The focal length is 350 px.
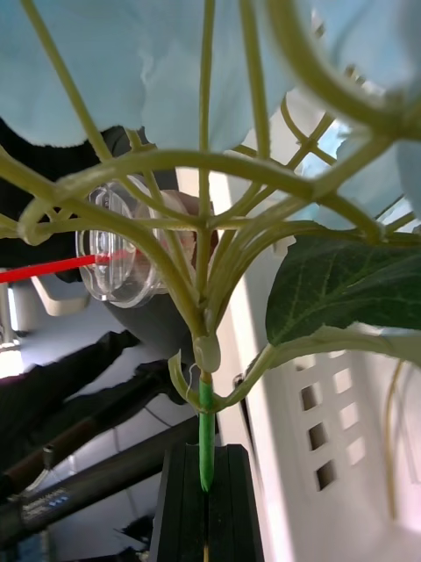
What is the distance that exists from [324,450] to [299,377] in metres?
0.053

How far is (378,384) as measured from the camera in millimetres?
258

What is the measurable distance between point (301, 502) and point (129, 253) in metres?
0.188

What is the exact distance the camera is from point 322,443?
8.88 inches

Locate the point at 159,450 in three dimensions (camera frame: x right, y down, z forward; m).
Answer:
(-0.072, 0.249, 0.501)

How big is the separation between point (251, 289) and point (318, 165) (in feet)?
0.435

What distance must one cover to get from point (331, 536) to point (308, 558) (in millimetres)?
23

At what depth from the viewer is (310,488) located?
0.211 m

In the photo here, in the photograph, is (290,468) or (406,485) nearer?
(290,468)

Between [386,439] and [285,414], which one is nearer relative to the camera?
[285,414]

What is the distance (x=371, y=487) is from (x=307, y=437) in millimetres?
80

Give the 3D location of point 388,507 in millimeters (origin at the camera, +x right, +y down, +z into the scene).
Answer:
(133, 167, 251)

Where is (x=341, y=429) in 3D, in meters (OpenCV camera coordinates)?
(0.093, 0.104, 0.239)

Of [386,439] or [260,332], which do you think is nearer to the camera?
[260,332]

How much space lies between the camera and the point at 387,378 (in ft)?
0.832

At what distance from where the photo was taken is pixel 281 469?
200 millimetres

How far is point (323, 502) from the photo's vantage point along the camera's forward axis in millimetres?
216

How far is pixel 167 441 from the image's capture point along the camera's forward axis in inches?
20.10

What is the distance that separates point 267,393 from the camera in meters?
0.204

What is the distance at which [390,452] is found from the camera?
254 mm

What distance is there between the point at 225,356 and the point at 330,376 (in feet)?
0.510
